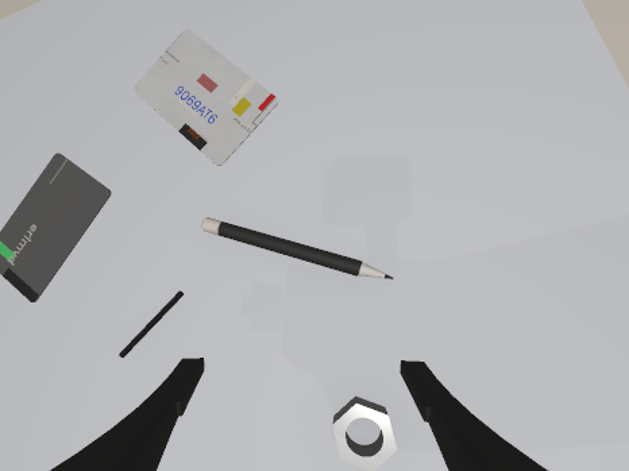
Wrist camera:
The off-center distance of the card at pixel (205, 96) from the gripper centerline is 60 mm left.
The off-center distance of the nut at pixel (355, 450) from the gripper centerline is 26 mm right.
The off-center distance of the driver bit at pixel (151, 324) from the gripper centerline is 84 mm left.
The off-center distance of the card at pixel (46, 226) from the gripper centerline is 164 mm left.
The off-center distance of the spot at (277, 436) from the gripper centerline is 11 mm left.
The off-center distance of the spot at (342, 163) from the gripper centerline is 22 mm right.
